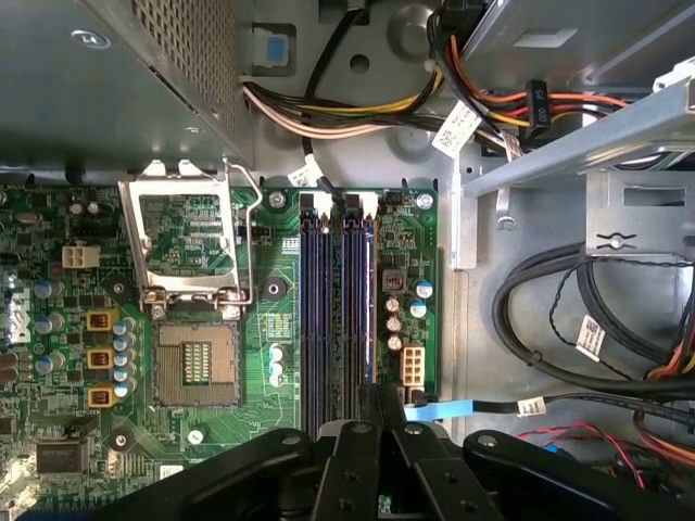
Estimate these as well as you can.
Camera distance of the spot at <583, 147>? (in mm) Leave out the unit.

113

Work out how far the spot at <529, 223> is from the camera's viewpoint. (in mm) Leave out the unit.

229

I need to know if the spot at <62, 116> is closer than 69 mm to the camera. Return a boolean.

false

Please report the distance between the lens and the spot at <337, 160>. (in mm) Leave out the unit.

220

Does the spot at <187, 88> appear closer to the camera than the spot at <209, 24> in this picture? Return a boolean.

true

What's the camera depth reading for the spot at <85, 119>? (in mm) Leave out the unit.

129

